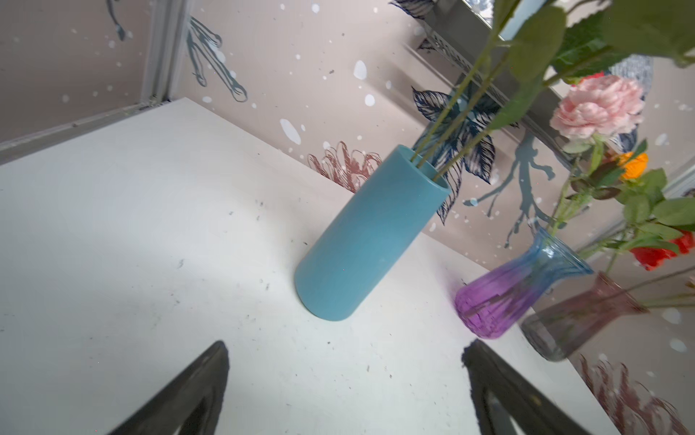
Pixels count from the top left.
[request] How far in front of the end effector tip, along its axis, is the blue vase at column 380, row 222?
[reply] approx. 6.2 in
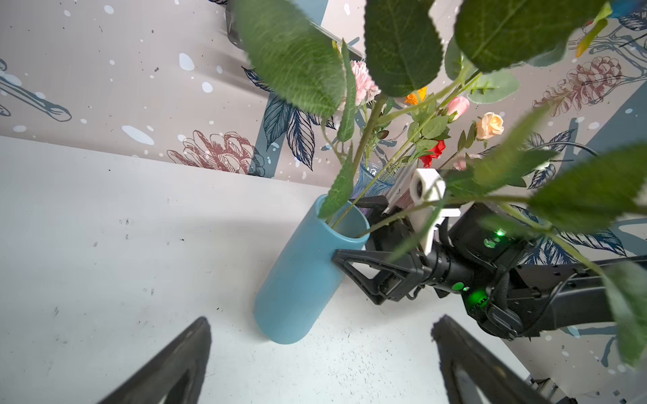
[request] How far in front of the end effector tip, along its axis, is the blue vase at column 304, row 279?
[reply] approx. 5.4 in
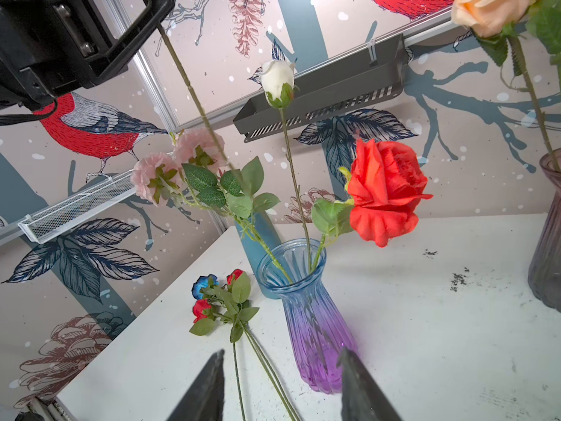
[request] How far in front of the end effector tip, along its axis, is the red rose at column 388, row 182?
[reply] approx. 5.3 in
